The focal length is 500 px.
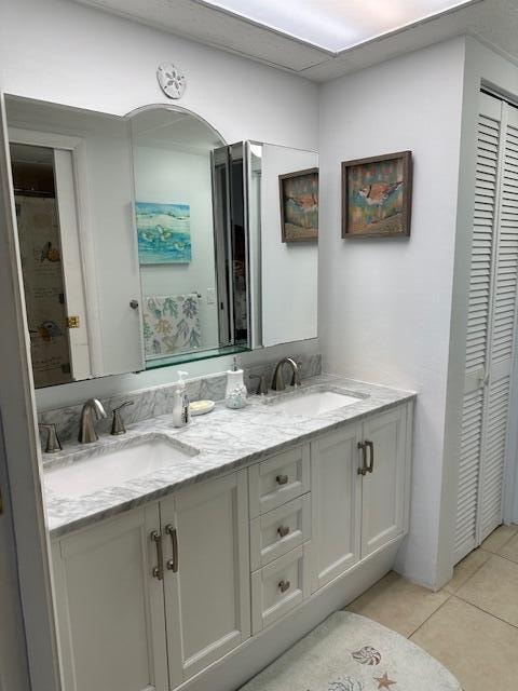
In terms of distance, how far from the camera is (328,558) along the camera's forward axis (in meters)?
1.97

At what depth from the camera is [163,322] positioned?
190 cm

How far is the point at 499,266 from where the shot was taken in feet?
7.68

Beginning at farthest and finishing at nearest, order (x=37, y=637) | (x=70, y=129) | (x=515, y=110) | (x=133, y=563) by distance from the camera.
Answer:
(x=515, y=110)
(x=70, y=129)
(x=133, y=563)
(x=37, y=637)

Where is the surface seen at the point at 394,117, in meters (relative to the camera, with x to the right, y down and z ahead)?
(0.58, -0.97, 2.14)

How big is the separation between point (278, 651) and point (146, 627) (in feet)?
2.42

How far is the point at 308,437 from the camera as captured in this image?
178 cm

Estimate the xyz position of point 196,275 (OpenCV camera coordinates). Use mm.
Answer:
(-246, -276, 1992)

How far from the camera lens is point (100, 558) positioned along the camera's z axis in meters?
1.30

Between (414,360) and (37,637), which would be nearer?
(37,637)

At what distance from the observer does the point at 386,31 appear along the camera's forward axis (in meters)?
1.88

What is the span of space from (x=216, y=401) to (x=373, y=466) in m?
0.72

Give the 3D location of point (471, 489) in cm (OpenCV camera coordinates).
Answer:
(104, 71, 247)

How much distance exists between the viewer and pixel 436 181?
204 centimetres

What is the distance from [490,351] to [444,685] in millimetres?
1403

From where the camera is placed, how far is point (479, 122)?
207 centimetres

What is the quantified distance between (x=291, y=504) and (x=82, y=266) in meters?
1.09

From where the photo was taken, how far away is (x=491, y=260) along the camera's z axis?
7.45 ft

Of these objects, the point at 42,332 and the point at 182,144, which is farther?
the point at 182,144

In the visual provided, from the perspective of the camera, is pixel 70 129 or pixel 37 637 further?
pixel 70 129

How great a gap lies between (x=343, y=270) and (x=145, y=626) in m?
1.70

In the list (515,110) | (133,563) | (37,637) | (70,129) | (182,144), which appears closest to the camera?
(37,637)

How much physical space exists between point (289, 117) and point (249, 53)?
1.13ft
